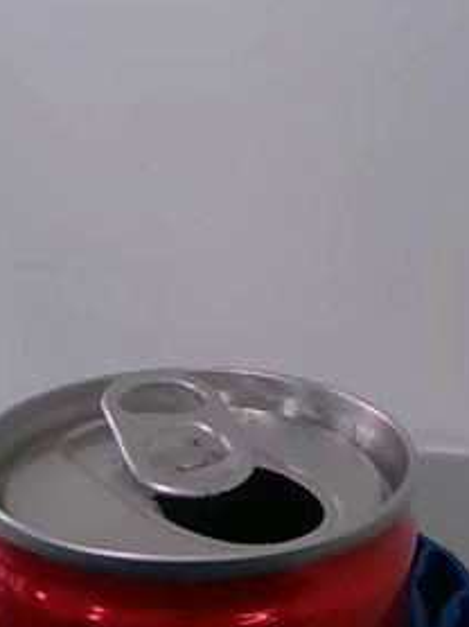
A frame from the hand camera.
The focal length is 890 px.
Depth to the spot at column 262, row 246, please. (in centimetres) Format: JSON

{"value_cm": 37.1}

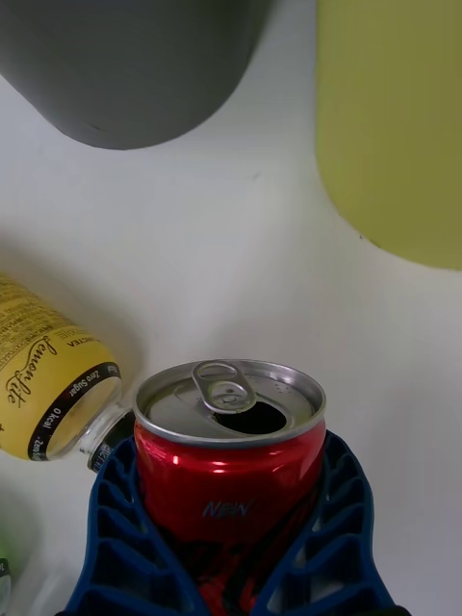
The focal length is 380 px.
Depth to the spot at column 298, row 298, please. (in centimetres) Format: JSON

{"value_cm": 21.4}

